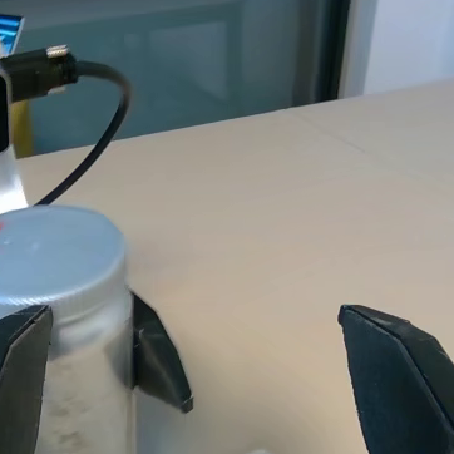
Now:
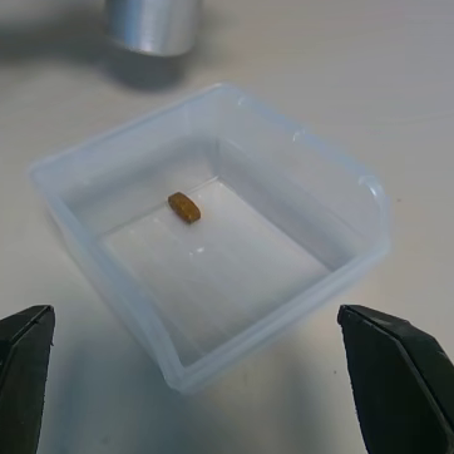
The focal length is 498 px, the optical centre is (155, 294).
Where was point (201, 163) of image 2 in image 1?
out of view
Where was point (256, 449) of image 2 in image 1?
out of view
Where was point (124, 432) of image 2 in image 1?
out of view
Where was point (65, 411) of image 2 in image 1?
out of view
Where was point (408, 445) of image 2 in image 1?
on the gripper
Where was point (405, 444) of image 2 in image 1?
on the gripper
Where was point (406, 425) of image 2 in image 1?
on the gripper
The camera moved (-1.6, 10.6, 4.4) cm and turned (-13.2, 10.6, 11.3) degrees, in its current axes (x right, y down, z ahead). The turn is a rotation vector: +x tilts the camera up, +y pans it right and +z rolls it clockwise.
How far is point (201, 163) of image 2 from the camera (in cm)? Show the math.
Match in image 1: out of view, so can't triangulate
Depth by eye ≈ 25.1 cm
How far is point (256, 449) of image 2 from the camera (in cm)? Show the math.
Match in image 1: out of view, so can't triangulate
Depth by eye ≈ 16.7 cm
